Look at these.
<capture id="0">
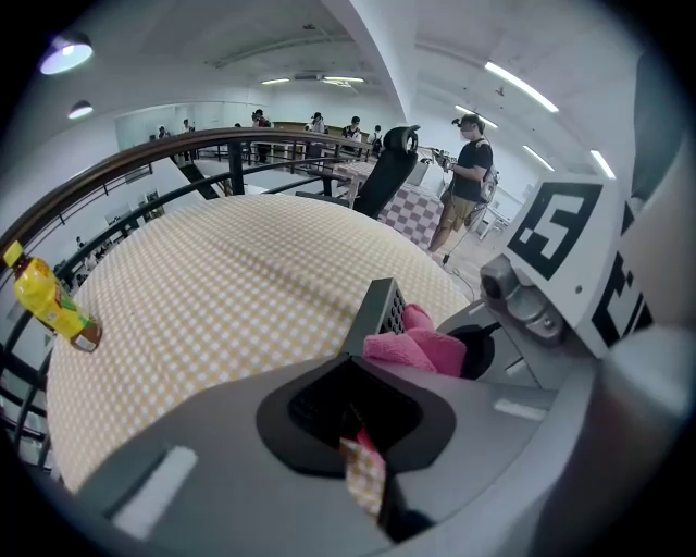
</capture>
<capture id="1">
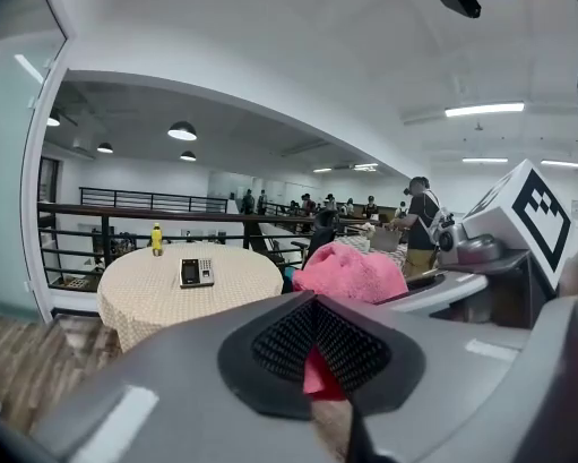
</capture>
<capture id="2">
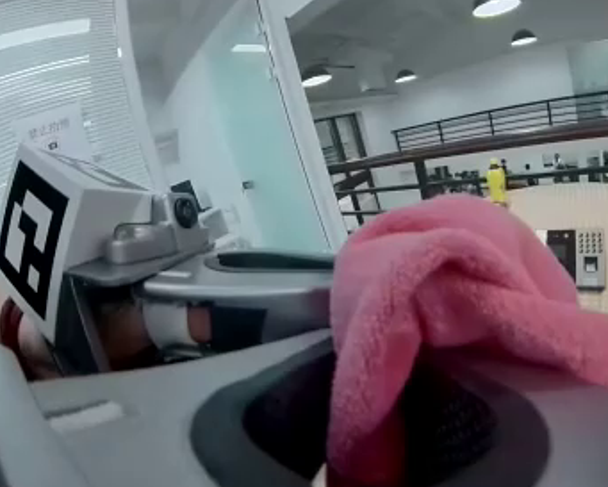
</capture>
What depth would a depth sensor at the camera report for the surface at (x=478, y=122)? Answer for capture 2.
644.9 cm.
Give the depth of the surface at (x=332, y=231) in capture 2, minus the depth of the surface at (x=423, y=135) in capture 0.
-236.6 cm.
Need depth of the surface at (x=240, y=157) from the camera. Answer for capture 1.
773.4 cm.
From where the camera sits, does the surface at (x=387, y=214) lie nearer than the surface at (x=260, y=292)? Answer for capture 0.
No.
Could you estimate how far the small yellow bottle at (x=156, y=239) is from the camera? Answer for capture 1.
115.1 cm.
